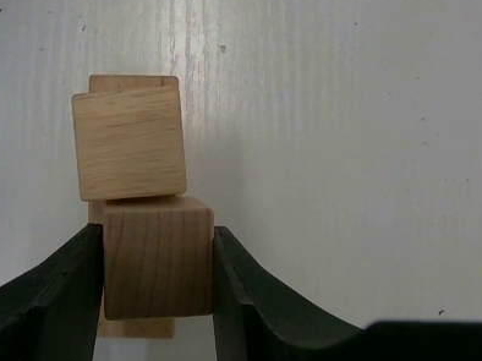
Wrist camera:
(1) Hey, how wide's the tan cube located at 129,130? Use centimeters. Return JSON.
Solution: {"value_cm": 2.9}
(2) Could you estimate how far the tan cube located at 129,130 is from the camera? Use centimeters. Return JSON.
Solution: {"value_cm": 13.1}
